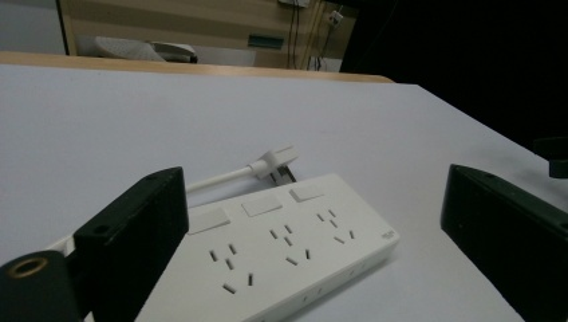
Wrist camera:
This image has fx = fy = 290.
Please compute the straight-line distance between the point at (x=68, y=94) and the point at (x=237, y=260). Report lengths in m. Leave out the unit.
0.285
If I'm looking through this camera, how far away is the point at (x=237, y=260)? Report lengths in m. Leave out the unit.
0.180
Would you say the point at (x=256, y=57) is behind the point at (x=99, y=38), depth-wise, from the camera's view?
Yes
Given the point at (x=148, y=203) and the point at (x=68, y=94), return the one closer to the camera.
point at (x=148, y=203)
